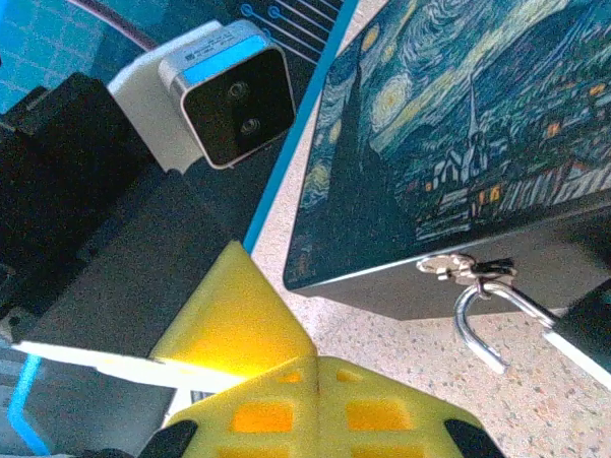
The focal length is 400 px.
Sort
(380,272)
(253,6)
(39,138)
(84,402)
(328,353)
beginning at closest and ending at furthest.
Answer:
1. (39,138)
2. (380,272)
3. (328,353)
4. (253,6)
5. (84,402)

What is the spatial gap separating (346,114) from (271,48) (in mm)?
109

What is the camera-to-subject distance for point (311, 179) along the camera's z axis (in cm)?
25.2

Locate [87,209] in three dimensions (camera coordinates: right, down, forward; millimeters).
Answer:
(-65, -6, 120)

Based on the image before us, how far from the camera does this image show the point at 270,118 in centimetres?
16.3

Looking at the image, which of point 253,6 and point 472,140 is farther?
point 253,6

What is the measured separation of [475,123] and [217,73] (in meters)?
0.091

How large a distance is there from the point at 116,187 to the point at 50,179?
18 millimetres

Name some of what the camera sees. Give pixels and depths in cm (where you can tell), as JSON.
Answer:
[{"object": "padlock", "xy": [595, 332]}, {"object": "painted-lid box", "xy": [465, 114], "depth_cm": 14.5}]

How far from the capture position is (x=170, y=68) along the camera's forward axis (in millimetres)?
136

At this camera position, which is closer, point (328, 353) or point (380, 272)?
point (380, 272)

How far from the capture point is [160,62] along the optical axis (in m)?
0.140

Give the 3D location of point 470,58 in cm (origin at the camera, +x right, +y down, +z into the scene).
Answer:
(6.4, -6.7, 15.3)

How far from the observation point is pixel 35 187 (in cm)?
10.6

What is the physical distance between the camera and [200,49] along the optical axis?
140mm

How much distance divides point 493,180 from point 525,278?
44 millimetres

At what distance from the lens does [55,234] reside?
4.49 inches

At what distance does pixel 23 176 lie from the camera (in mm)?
102
